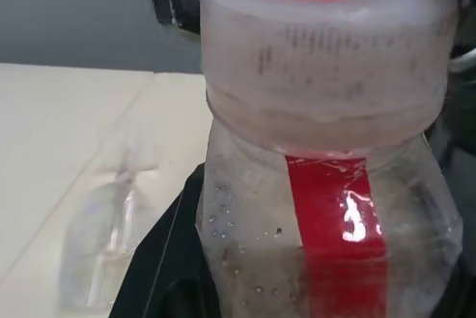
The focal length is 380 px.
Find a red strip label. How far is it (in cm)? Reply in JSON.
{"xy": [345, 247], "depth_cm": 5.6}
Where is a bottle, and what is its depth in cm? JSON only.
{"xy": [329, 223], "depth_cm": 5.8}
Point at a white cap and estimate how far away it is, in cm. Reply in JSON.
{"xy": [342, 75], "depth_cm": 5.5}
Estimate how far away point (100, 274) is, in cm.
26.2
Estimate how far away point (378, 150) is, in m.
0.060
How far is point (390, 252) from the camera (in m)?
0.056
